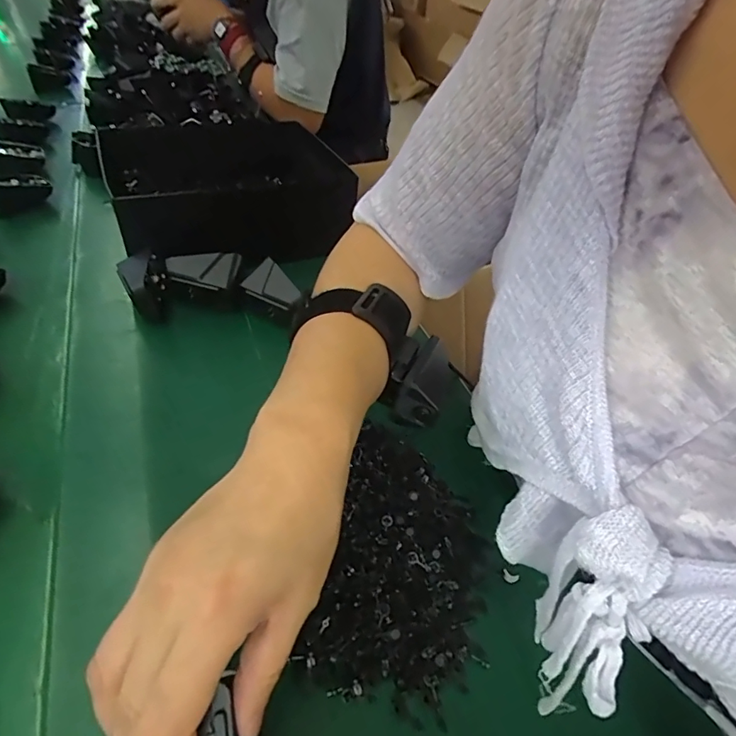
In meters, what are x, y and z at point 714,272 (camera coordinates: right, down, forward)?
(0.108, -0.030, 0.148)

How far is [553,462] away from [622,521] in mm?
34

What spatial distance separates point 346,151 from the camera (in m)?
0.94

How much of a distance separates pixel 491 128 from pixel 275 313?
9.55 inches

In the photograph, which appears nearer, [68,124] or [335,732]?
[335,732]

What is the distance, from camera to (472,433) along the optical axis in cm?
35.4

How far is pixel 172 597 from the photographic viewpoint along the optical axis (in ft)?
0.56

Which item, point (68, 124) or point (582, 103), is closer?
point (582, 103)

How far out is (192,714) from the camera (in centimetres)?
15.5

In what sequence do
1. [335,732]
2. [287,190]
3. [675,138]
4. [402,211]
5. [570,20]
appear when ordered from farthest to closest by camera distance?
[287,190]
[402,211]
[335,732]
[570,20]
[675,138]

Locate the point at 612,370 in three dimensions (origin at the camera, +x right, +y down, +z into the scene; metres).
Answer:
(0.089, 0.001, 0.173)

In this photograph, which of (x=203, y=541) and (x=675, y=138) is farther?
(x=203, y=541)

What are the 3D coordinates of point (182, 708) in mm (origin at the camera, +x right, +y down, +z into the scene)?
(-61, 111, 155)

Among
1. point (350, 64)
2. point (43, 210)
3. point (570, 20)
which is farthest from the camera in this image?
point (350, 64)

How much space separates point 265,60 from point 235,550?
85.6 cm

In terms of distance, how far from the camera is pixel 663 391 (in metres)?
0.16

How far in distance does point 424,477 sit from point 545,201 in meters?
0.20

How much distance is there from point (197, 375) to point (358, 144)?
0.73 metres

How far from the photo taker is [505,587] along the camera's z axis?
28.1cm

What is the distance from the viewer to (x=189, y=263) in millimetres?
413

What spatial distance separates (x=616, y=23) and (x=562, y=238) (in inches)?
2.81

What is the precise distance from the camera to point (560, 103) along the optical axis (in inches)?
7.77

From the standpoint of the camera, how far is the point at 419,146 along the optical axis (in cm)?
26.7
